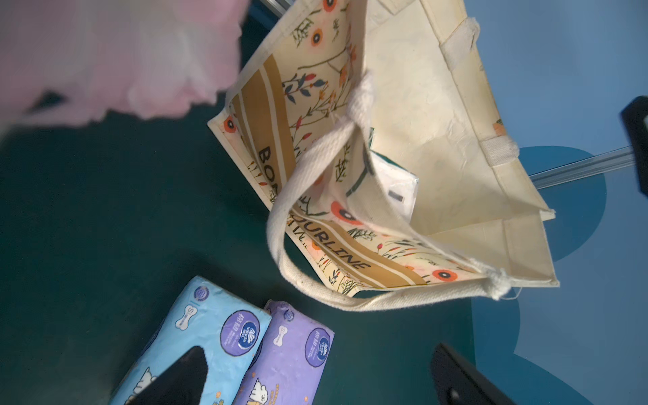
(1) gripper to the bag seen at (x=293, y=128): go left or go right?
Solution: left
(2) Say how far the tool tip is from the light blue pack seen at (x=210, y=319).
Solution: 19.3 cm
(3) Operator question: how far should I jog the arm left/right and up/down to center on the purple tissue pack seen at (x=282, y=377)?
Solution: left 4.6 cm / down 19.8 cm
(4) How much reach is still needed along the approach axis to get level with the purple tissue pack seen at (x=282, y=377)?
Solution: 9.4 cm
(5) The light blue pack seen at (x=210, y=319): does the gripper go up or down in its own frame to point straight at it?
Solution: down
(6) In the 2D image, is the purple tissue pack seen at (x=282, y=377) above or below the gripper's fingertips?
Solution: below
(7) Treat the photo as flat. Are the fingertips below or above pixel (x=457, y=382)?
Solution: above
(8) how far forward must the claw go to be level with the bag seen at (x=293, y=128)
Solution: 17.0 cm
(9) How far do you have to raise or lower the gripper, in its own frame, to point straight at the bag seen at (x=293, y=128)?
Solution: up 5.5 cm
